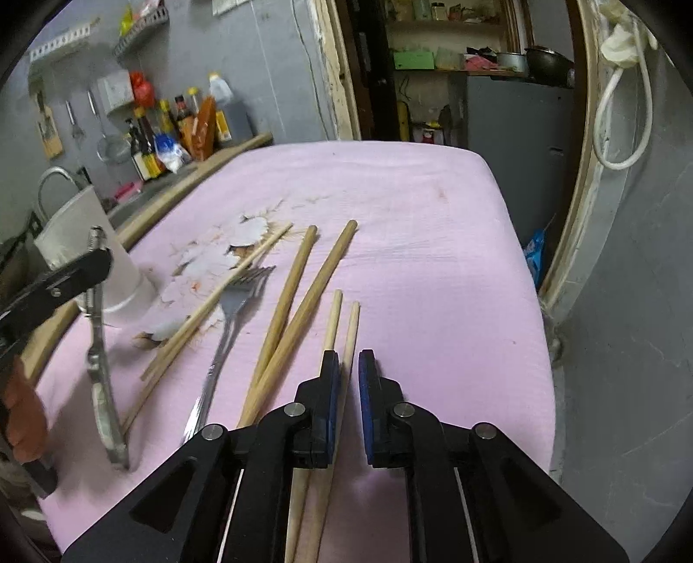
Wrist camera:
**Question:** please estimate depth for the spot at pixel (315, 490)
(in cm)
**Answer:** 9.0 centimetres.

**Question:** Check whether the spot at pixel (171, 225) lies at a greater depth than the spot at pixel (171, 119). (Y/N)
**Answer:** N.

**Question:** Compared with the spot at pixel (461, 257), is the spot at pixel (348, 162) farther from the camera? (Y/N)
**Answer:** Y.

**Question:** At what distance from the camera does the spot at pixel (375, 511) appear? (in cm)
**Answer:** 8.1 centimetres.

